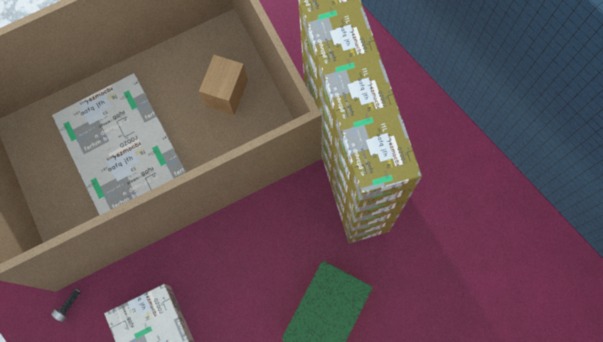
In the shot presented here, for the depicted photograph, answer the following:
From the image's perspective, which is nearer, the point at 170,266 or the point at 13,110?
the point at 170,266

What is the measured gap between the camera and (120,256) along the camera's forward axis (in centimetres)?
82.6

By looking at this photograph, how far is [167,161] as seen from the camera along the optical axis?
33.51 inches

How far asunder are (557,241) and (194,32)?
0.558m

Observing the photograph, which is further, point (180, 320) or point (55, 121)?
point (55, 121)

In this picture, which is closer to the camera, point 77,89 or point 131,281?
point 131,281

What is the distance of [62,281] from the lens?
0.800 m

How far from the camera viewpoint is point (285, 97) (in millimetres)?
847

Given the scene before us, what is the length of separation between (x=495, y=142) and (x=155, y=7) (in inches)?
21.26

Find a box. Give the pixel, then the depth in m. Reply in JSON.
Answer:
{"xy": [356, 117], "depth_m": 0.574}

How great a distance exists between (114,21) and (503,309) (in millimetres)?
600

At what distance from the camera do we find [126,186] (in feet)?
2.770

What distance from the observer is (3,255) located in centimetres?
70.0

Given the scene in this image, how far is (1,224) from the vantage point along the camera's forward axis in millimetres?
735

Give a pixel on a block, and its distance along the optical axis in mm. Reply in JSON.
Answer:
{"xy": [223, 85], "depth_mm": 831}

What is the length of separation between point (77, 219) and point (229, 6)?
353 mm

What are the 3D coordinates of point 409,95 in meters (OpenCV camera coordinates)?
(0.146, -0.102, 0.881)

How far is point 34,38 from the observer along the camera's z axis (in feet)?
2.520

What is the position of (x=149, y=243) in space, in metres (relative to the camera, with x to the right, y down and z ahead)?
(-0.194, 0.092, 0.834)
